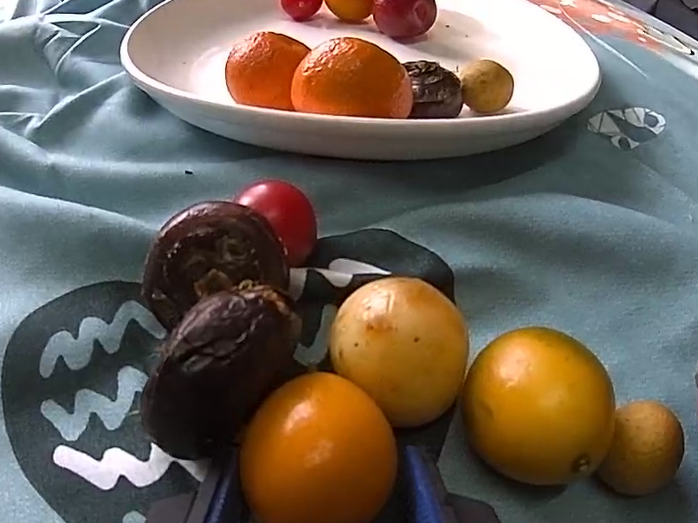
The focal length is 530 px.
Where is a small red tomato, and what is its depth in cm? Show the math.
Position in the image: (279, 201)
Opposite edges: (257, 182), (313, 247)
Apparent size = sqrt((313 - 257)^2 + (247 - 182)^2) = 86 px
Real size ≈ 2.8 cm
Depth = focal length * real size / apparent size = 530 * 2.8 / 86 = 17.3 cm
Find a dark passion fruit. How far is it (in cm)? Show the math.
Position in the image: (231, 345)
Opposite edges: (156, 443), (278, 291)
Apparent size = sqrt((278 - 156)^2 + (443 - 291)^2) = 195 px
Real size ≈ 4.3 cm
Depth = focal length * real size / apparent size = 530 * 4.3 / 195 = 11.7 cm
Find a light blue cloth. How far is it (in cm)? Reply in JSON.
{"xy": [621, 232], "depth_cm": 16.8}
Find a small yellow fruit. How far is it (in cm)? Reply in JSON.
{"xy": [649, 443], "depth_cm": 11.2}
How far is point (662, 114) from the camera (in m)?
0.240
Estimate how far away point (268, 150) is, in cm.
20.9
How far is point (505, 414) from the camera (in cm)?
11.4
